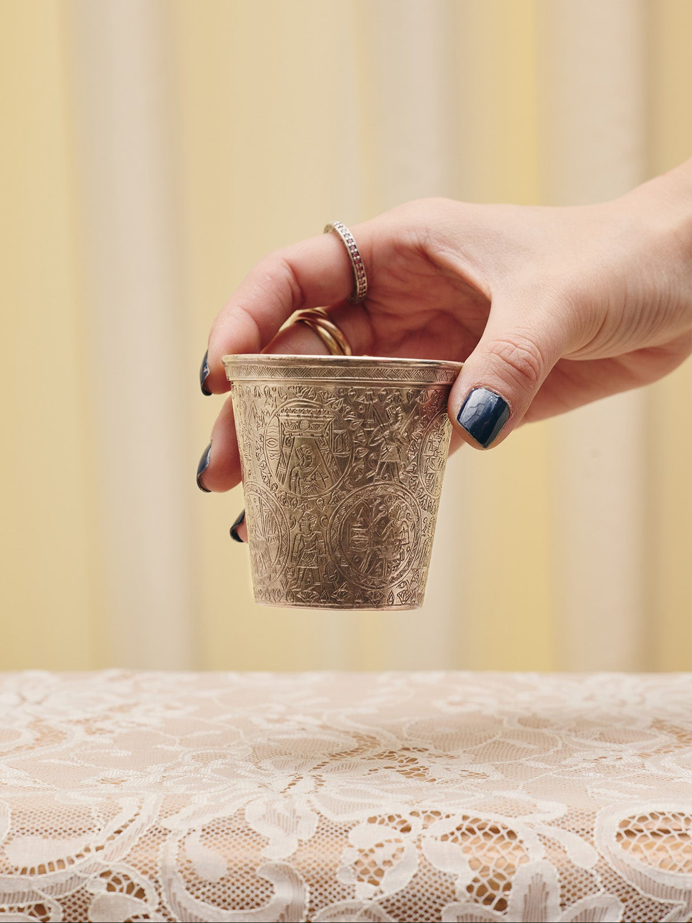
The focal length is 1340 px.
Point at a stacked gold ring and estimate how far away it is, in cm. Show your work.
Position in the image: (324, 330)
Endpoints: (302, 310), (352, 354)
Apparent size = √((352 - 302)² + (354 - 310)²) = 67 px
Physical size ≈ 2.2 cm
Depth = focal length · physical size / apparent size = 1340 · 2.2 / 67 = 44.0 cm
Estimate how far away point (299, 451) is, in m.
0.335
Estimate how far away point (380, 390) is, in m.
0.327
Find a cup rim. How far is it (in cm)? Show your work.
Position in the image: (330, 364)
Endpoints: (224, 364), (461, 365)
Apparent size = √((461 - 224)² + (365 - 364)²) = 237 px
Physical size ≈ 5.8 cm
Depth = focal length · physical size / apparent size = 1340 · 5.8 / 237 = 32.8 cm
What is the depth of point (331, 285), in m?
0.420
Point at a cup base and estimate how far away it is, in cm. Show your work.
Position in the image: (332, 606)
Endpoints: (255, 603), (419, 608)
Apparent size = √((419 - 255)² + (608 - 603)²) = 164 px
Physical size ≈ 4.2 cm
Depth = focal length · physical size / apparent size = 1340 · 4.2 / 164 = 34.3 cm
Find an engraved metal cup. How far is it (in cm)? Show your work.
Position in the image: (341, 474)
Endpoints: (338, 356), (343, 607)
Apparent size = √((343 - 338)² + (607 - 356)²) = 251 px
Physical size ≈ 6.3 cm
Depth = focal length · physical size / apparent size = 1340 · 6.3 / 251 = 33.6 cm
